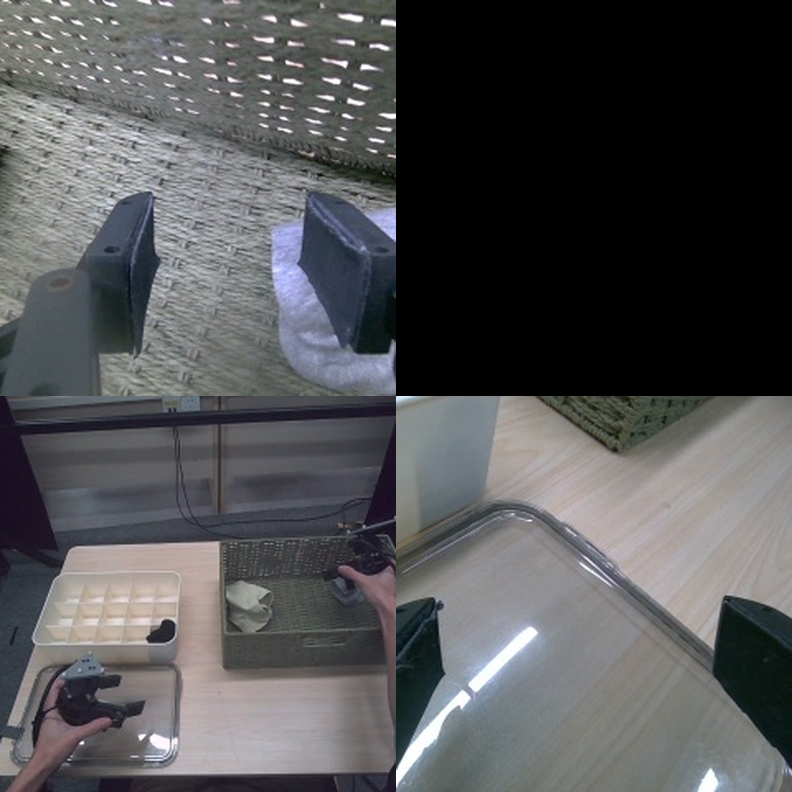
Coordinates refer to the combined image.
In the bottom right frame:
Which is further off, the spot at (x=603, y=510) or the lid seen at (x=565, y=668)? the spot at (x=603, y=510)
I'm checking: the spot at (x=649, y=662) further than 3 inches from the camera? yes
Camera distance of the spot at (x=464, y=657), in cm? 14.8 centimeters
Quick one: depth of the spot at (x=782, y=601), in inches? 9.0 inches
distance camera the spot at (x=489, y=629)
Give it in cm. 15.8 centimeters
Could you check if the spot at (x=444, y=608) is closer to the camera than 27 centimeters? yes
